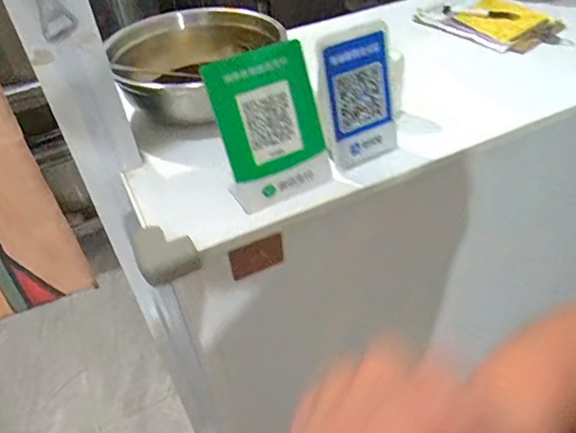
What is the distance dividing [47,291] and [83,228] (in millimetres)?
117

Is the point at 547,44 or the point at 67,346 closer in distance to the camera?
the point at 547,44

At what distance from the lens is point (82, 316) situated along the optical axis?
5.592 feet

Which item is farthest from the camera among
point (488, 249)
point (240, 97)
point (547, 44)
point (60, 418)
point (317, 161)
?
point (60, 418)

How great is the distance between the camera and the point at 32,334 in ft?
5.797

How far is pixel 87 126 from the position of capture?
56.4 cm

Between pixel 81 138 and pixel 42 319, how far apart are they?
1.402 metres

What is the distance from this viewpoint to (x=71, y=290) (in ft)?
2.402

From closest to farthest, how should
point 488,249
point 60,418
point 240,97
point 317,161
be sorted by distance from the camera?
point 240,97, point 317,161, point 488,249, point 60,418

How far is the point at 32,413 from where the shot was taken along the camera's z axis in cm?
167.7

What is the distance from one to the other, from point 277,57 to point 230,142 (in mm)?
107

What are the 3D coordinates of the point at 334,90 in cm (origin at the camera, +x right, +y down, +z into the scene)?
(5.2, -14.2, 55.0)

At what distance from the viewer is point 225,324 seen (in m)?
0.617

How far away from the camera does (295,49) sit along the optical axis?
1.719 ft

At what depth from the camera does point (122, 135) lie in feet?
1.938

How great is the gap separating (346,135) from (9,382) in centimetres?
172.5

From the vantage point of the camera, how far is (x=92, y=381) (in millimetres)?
1690

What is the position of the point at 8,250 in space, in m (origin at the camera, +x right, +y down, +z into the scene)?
(-0.386, 0.047, 0.673)

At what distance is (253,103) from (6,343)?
5.636 feet

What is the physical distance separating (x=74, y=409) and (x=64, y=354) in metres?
0.191

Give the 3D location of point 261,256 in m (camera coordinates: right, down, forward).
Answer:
(-0.031, 0.046, 0.570)

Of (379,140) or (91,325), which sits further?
(91,325)

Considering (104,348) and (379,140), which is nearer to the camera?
(379,140)
